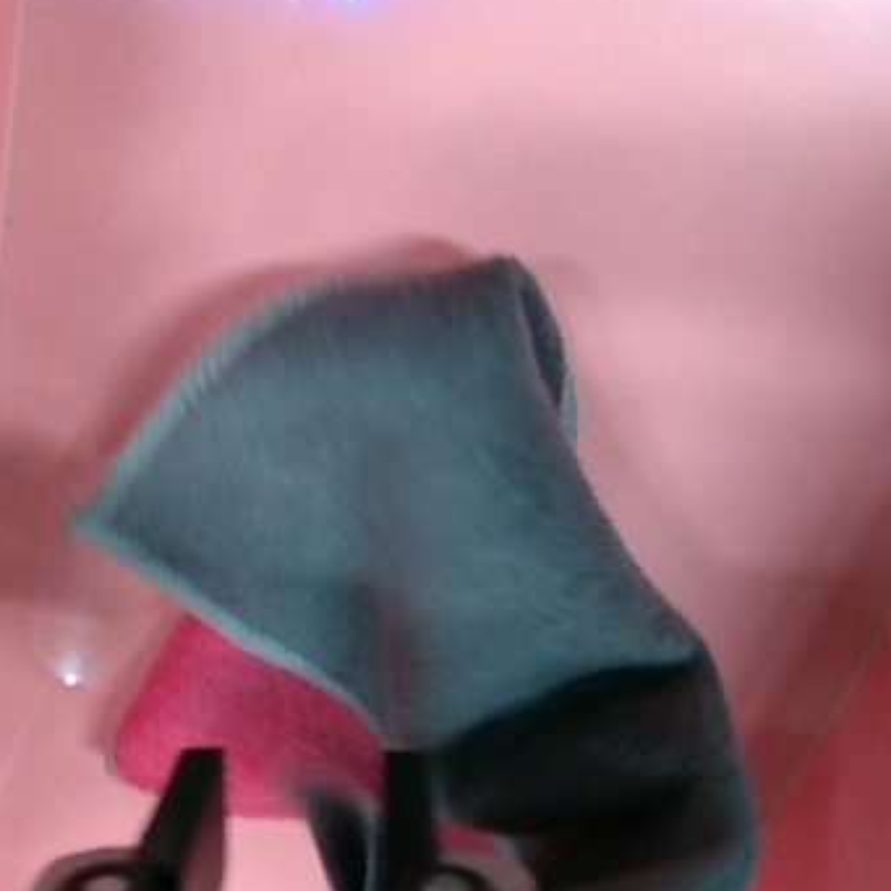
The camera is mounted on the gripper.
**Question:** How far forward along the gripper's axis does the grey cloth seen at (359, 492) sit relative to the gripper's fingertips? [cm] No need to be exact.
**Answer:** 3 cm

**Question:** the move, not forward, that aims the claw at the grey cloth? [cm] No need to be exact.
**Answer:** 1 cm right; 5 cm up

